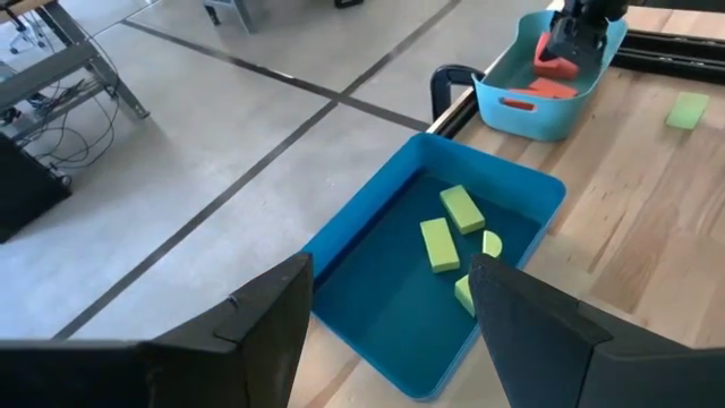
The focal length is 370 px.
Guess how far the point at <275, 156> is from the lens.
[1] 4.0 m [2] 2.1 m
2
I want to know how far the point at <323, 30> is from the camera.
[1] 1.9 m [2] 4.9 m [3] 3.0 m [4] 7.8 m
3
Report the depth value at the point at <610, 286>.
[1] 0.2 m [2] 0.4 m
2
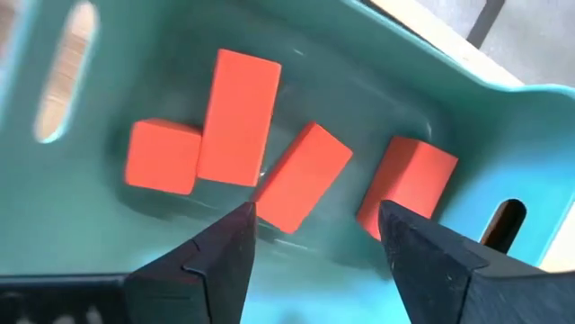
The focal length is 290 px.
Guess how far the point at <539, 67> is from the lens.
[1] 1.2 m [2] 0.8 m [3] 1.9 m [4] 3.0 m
1
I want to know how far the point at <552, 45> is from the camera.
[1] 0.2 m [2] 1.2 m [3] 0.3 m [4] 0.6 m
2
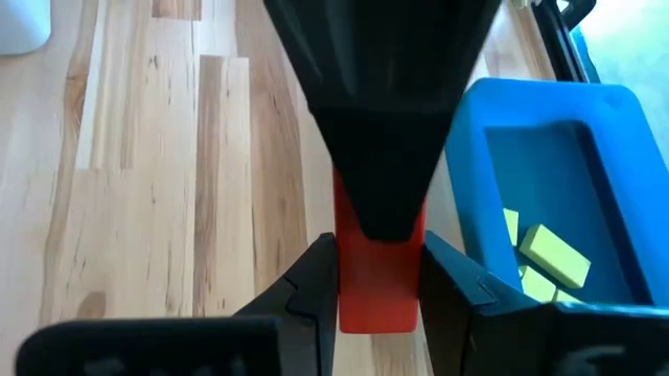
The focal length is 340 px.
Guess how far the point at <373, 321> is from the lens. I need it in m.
0.1 m
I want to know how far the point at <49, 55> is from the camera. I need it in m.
0.3 m
